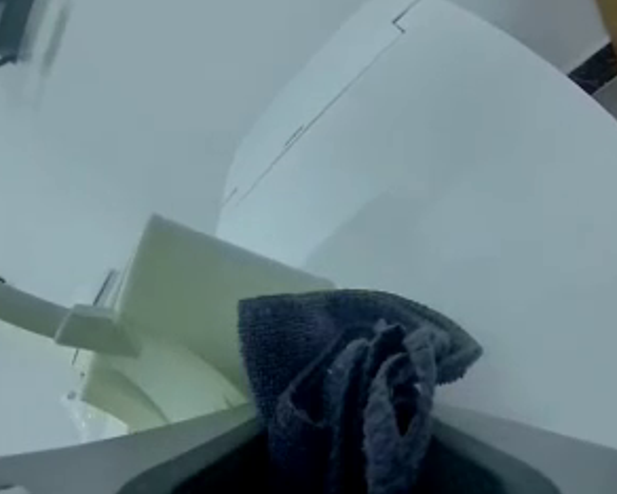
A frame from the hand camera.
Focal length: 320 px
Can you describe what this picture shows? A gripper at the bottom edge holds a bunched dark cloth in front of a large smooth white surface, with a pale yellowish-white plastic object to the left.
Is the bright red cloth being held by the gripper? The gripper is holding a cloth, but it is dark blue-grey, not bright red.
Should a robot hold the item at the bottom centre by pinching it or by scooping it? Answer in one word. Pinching
the depth at the bunched dark grey cloth at pixel [349, 431]? ~79 millimetres
Looking at this photo, would you say point [254, 370] is nearer to the camera than point [197, 452]? (yes/no) no
